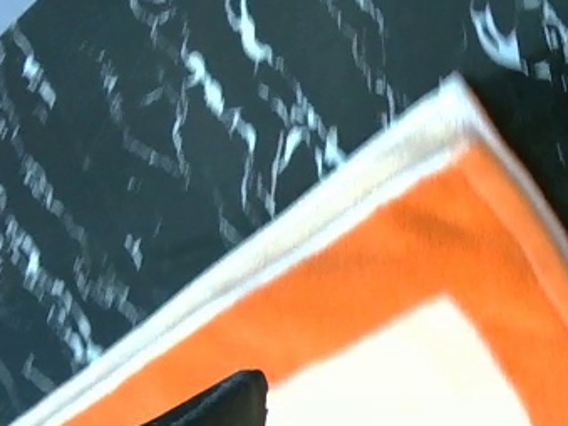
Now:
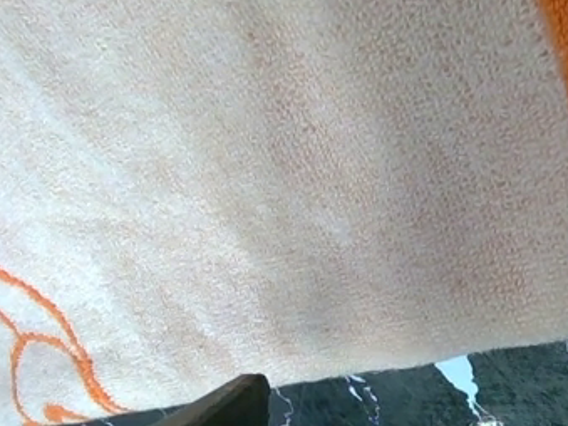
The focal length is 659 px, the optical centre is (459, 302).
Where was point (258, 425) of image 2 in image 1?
on the gripper
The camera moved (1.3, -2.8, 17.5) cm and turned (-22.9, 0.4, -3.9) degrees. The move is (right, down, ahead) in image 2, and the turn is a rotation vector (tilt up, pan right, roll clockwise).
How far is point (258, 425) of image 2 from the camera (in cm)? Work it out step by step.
Same point in image 1: it moves with the camera, so can't triangulate
Estimated depth ≈ 14.2 cm
